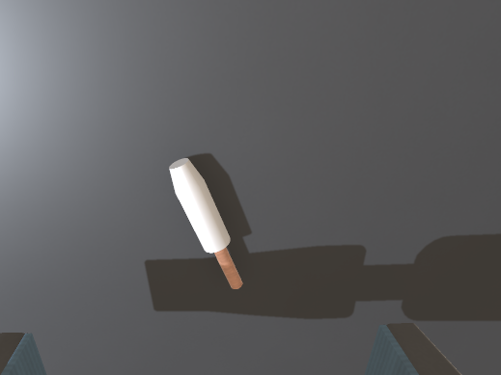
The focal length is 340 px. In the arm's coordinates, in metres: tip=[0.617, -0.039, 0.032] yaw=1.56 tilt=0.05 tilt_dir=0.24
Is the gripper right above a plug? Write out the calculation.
Plug: pixel (204, 216)
Spot straight below the gripper: (204, 280)
Offset right in the picture ≈ 0.000 m
Offset up in the picture ≈ 0.029 m
Picture right, in the arm's axes = (cos(yaw), sin(yaw)) = (cos(1.56), sin(1.56)) = (0.011, 1.000)
Picture up, in the arm's axes = (-sin(yaw), cos(yaw)) = (-1.000, 0.011)
Move = offset right × picture right + offset up × picture up = 0.000 × (0.011, 1.000) + 0.029 × (-1.000, 0.011) = (-0.029, 0.000) m
New position = tip + move = (0.617, -0.039) + (-0.029, 0.000) = (0.588, -0.039) m
Length of the move = √((-0.029)² + 0.000²) = 0.029 m
Lined up (within 0.02 m)? 0.029 ≥ 0.02, so no
